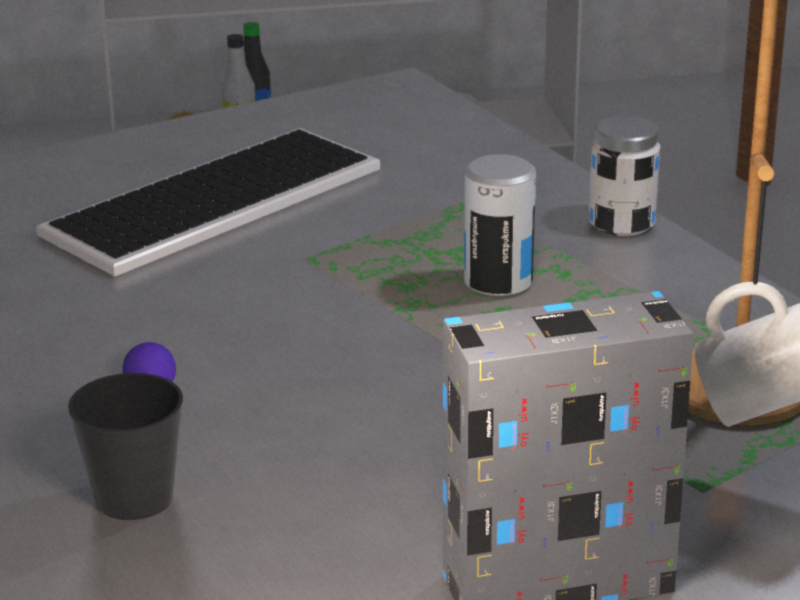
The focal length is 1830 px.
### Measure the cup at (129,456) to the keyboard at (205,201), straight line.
0.56 metres

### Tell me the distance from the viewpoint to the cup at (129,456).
1.38 metres

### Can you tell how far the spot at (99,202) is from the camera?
1.90 metres

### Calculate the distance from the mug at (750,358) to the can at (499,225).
0.38 metres

